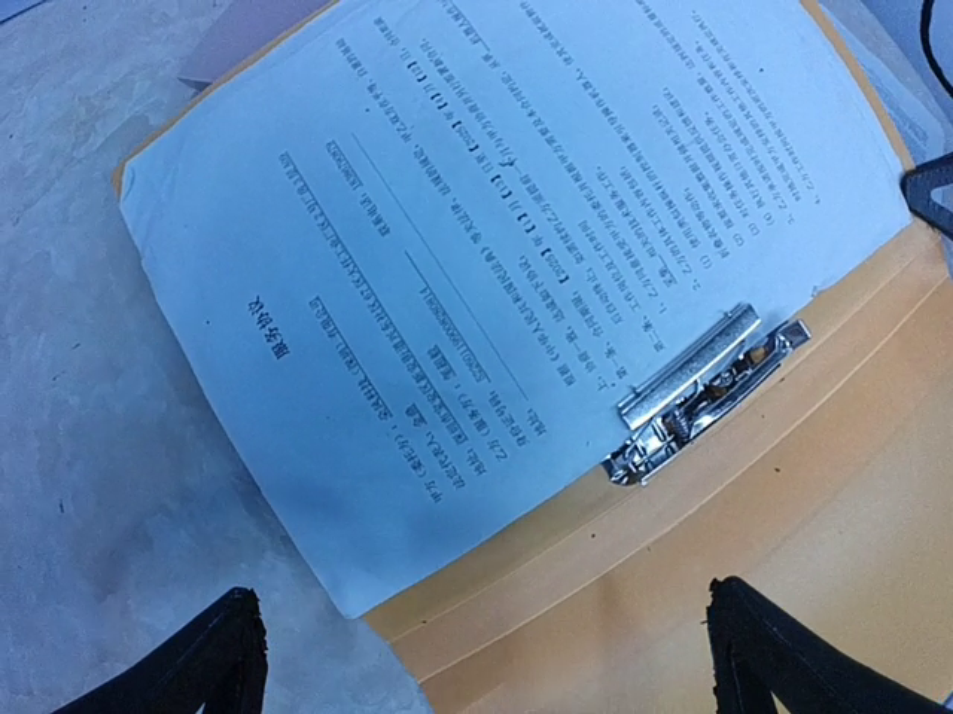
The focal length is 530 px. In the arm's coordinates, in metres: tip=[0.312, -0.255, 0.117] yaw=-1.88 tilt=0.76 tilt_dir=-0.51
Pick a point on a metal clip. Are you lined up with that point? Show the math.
Metal clip: at (716, 372)
Going straight down, the gripper lands at: (438, 569)
Offset right in the image ≈ 0.101 m
Offset up in the image ≈ 0.066 m
Image right, in the arm's axes = (cos(yaw), sin(yaw)) = (cos(-1.88), sin(-1.88)) = (-0.304, -0.953)
Image up, in the arm's axes = (-sin(yaw), cos(yaw)) = (0.953, -0.304)
Move = offset right * image right + offset up * image up = 0.101 * (-0.304, -0.953) + 0.066 * (0.953, -0.304) = (0.032, -0.116) m
Goal = tip + move = (0.312, -0.255) + (0.032, -0.116) = (0.344, -0.371) m
Distance to move = sqrt(0.032^2 + (-0.116)^2) = 0.120 m
Lined up (within 0.02 m)? 0.120 >= 0.02, so no
